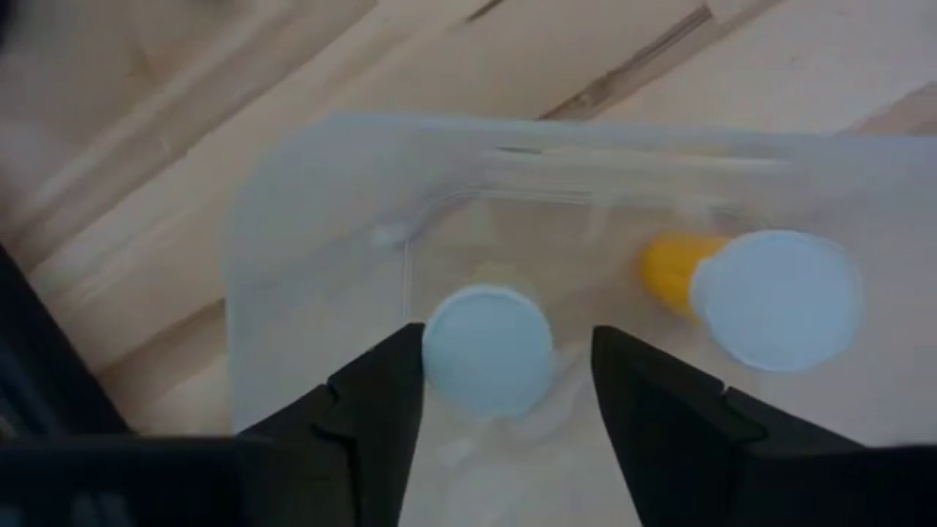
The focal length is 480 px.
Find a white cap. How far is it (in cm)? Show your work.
Position in the image: (776, 292)
Opposite edges: (776, 230), (776, 371)
Span in pixels = 371 - 230 = 141 px
True span: about 2.5 cm
Distance from the camera = focal length * true span / span in pixels = 480 * 2.5 / 141 = 8.5 cm
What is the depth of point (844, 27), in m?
0.13
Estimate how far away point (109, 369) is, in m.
0.17
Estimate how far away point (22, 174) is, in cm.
16.8
